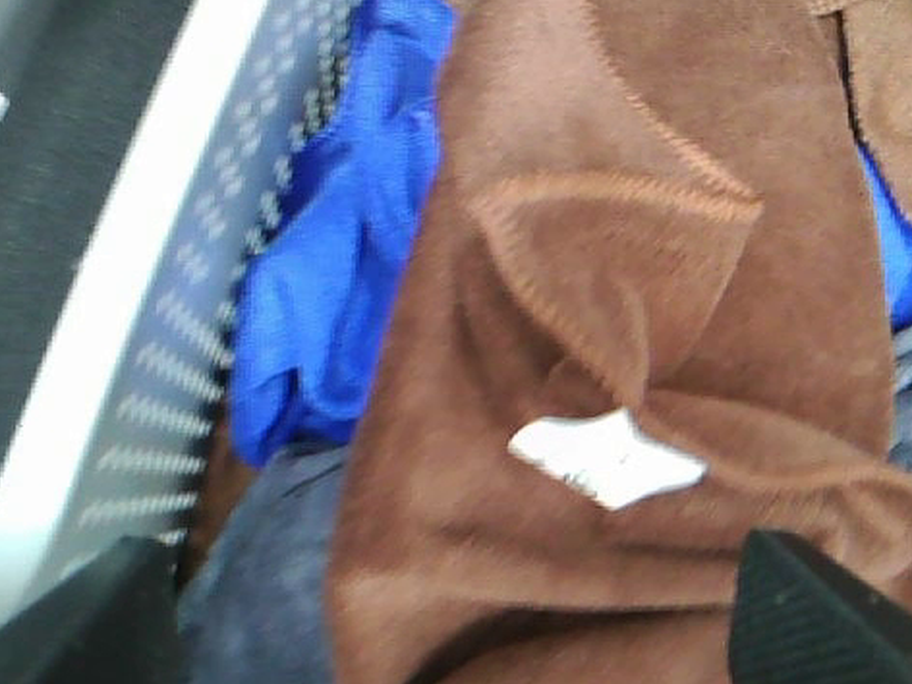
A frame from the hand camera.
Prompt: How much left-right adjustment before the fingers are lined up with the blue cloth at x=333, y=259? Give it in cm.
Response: 3.0 centimeters to the left

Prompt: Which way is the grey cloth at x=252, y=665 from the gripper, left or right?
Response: left

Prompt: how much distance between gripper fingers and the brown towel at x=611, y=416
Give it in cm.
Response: 7.1 centimeters

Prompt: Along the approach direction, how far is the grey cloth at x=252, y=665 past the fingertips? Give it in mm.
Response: 108 millimeters

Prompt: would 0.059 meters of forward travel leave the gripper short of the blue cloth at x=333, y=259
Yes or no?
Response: yes

